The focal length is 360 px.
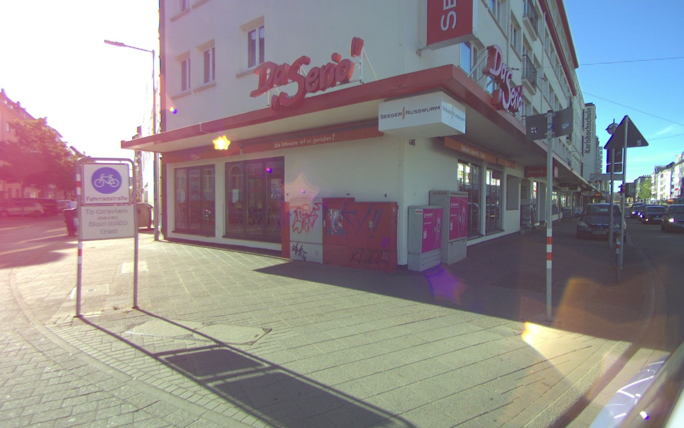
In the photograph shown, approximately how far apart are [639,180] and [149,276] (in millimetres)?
10987

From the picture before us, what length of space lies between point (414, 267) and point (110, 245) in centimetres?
1070

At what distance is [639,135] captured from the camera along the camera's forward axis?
8403mm

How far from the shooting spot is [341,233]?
27.9 ft

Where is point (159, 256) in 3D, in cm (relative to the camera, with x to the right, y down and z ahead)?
(-502, 112, 993)

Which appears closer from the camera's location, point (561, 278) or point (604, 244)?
point (561, 278)

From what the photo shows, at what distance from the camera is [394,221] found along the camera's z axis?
7.79 metres

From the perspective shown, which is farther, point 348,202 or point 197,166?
point 197,166

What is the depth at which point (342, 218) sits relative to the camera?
8.47 metres

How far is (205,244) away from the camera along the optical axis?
1239cm

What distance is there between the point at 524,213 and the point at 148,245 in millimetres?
18357

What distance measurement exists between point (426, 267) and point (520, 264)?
2400 millimetres

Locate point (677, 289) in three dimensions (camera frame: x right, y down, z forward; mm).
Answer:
(6130, 1320, 6688)

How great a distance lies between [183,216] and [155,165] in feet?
7.25

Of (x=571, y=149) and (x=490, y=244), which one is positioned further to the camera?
(x=571, y=149)

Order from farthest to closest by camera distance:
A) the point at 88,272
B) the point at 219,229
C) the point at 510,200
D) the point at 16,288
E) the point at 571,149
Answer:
the point at 571,149 > the point at 510,200 > the point at 219,229 > the point at 88,272 > the point at 16,288

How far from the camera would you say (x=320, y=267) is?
8101 millimetres

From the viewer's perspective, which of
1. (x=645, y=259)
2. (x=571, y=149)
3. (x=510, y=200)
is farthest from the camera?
(x=571, y=149)

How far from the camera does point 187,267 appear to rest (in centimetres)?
827

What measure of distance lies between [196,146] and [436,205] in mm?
8531

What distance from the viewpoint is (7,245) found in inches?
523

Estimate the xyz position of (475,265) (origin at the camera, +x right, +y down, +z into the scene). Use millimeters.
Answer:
(3088, 1139, 8429)

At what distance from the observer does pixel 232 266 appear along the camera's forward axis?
331 inches
